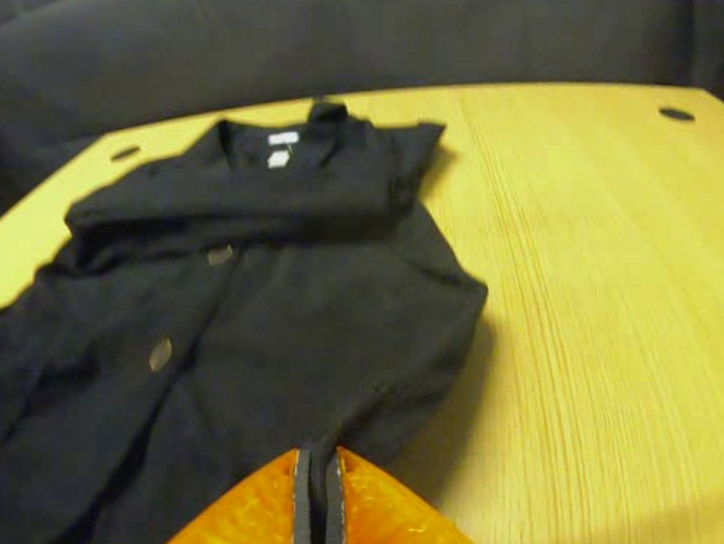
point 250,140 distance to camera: 613 millimeters.
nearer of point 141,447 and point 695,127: Point 141,447.
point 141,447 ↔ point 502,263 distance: 280 millimeters.
